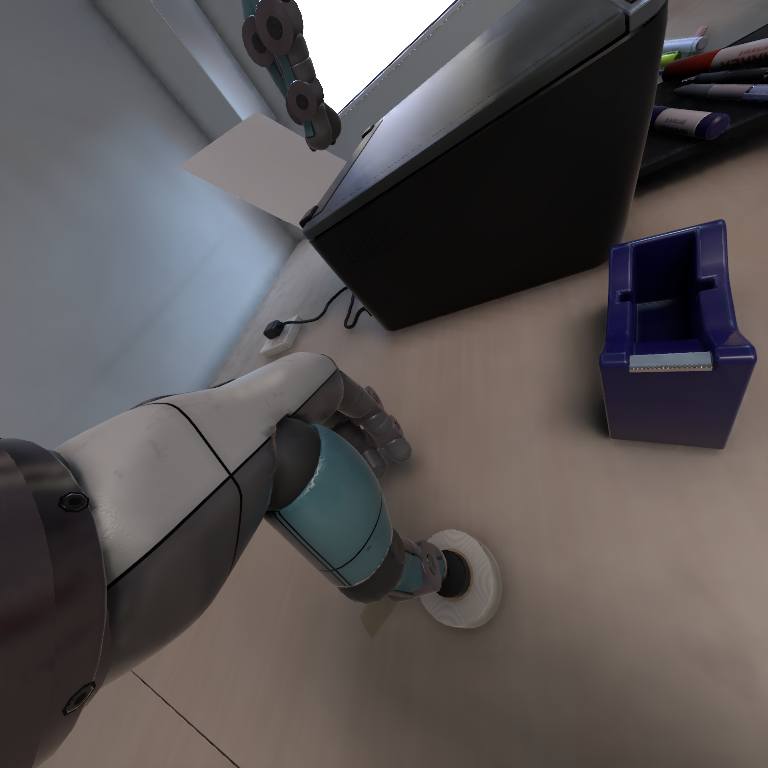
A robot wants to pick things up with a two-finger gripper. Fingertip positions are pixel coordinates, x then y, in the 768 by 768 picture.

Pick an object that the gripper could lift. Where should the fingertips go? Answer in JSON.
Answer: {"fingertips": [[587, 339], [760, 325]]}

